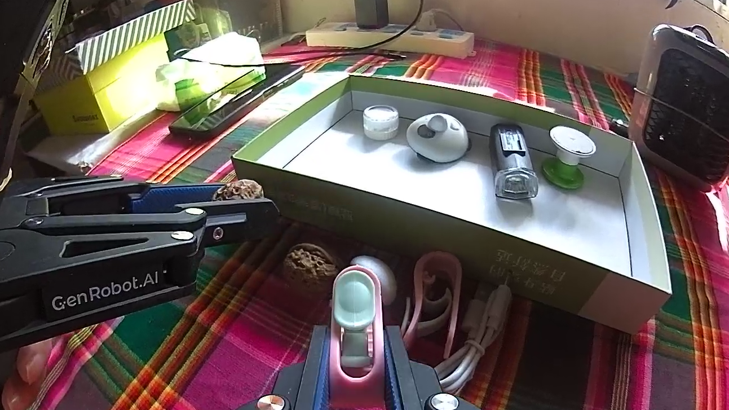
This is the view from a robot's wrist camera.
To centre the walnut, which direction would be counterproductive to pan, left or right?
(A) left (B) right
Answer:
B
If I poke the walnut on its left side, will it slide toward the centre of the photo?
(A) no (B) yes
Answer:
B
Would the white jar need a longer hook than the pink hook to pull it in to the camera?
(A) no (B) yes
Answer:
B
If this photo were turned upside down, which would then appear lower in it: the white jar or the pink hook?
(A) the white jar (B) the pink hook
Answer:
A
